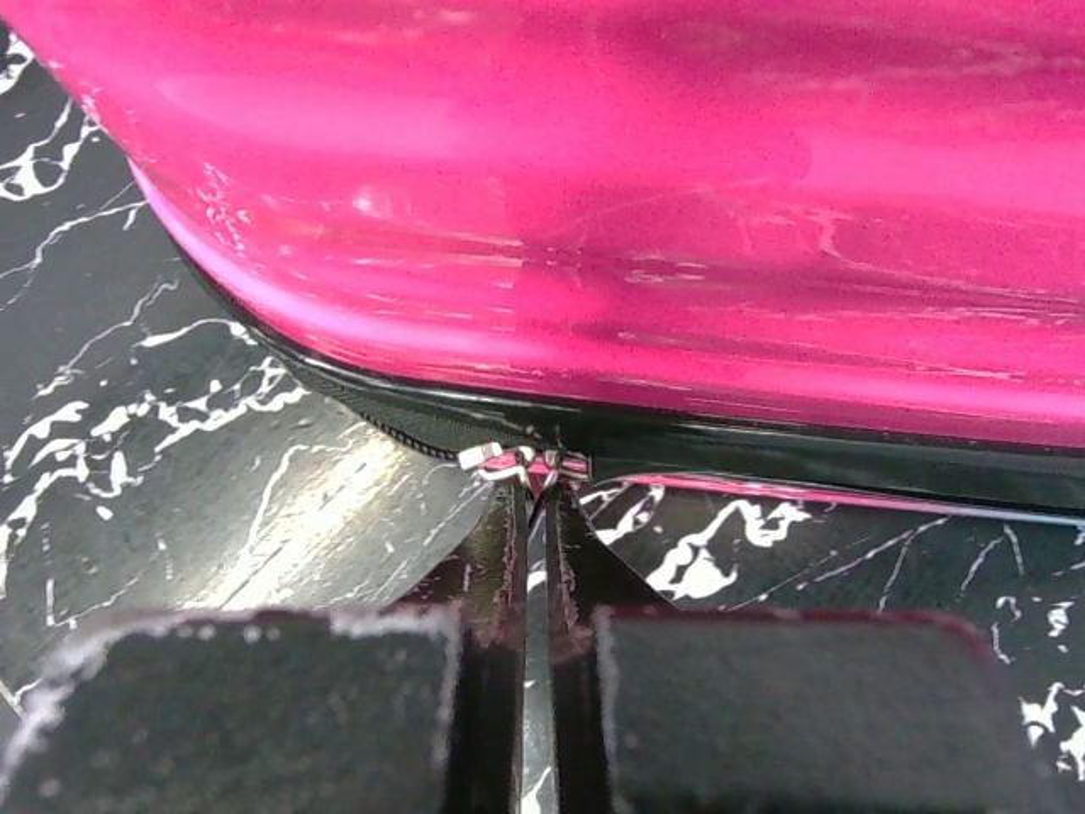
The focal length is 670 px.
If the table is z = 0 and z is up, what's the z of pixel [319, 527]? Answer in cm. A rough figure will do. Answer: 0 centimeters
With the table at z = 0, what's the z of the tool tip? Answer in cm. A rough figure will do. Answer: 10 centimeters
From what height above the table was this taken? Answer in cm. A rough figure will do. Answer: 25 centimeters
